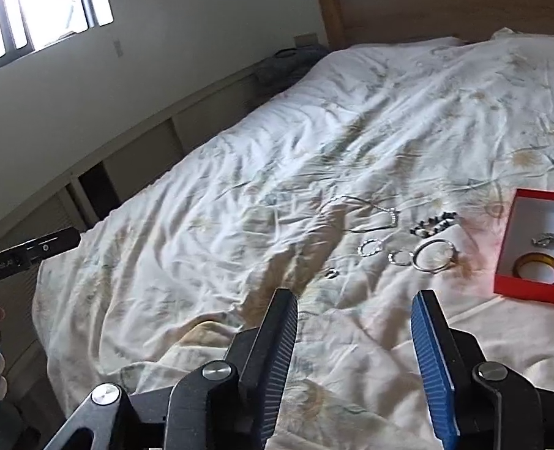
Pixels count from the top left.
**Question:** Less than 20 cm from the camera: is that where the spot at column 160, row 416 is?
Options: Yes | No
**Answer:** Yes

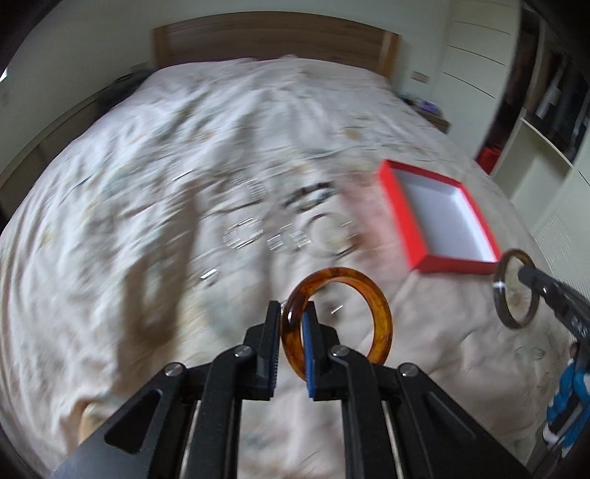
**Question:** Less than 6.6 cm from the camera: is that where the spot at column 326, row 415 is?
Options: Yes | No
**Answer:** No

